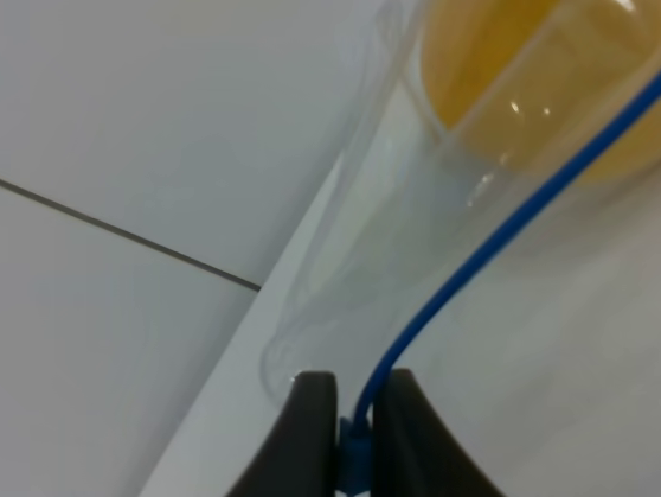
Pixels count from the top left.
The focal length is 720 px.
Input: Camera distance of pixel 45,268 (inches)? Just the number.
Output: 18.0
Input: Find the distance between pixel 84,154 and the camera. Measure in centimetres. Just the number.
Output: 44.6
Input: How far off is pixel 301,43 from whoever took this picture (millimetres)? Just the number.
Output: 421
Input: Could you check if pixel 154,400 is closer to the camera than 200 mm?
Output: No
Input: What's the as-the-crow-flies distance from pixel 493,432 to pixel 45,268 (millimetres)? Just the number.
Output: 316
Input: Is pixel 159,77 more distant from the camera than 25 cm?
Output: Yes
